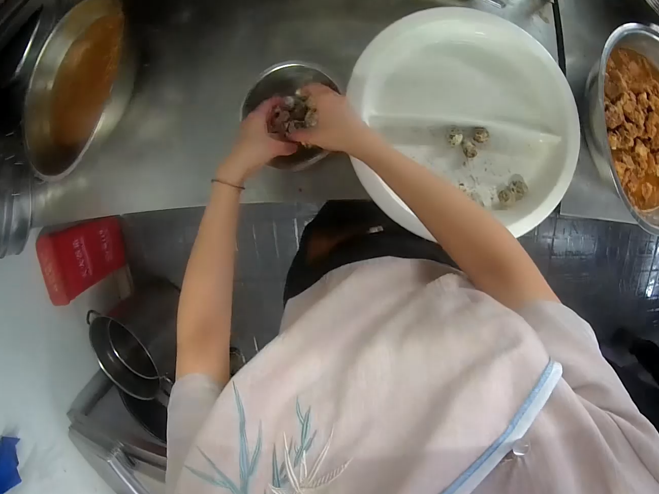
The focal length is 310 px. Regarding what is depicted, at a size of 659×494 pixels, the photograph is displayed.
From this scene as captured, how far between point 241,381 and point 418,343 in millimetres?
134

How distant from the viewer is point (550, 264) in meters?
1.31

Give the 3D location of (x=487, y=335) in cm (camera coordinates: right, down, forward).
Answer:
(10.6, 6.0, 18.7)

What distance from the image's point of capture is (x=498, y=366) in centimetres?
15.5

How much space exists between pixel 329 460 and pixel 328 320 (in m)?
0.12

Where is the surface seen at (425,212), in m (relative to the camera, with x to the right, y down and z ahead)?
(0.100, -0.037, 0.318)

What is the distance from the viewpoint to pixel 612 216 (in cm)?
44.8

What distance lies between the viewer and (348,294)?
28.2 cm

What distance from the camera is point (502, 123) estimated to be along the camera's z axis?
16.99 inches

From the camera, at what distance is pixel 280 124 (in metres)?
0.44

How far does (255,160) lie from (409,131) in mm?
256

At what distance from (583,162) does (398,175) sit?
1.368 ft

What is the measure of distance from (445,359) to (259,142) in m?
0.32

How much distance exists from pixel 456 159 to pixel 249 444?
0.48 m

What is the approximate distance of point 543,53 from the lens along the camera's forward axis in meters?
0.34

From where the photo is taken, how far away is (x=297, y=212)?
4.440ft

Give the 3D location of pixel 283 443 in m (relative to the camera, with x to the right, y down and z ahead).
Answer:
(-0.035, 0.132, 0.181)

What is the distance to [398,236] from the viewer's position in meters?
0.49
